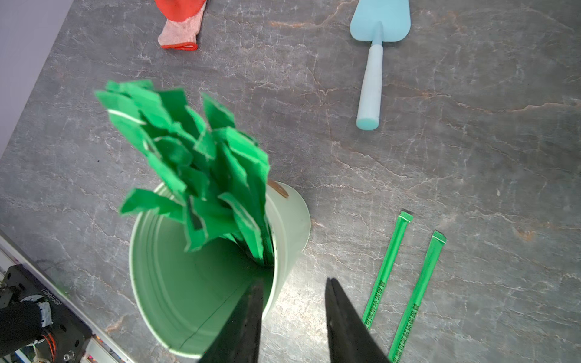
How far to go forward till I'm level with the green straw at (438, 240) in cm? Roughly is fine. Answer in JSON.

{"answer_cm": 12}

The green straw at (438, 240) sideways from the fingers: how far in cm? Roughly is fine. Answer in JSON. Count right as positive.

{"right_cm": 17}

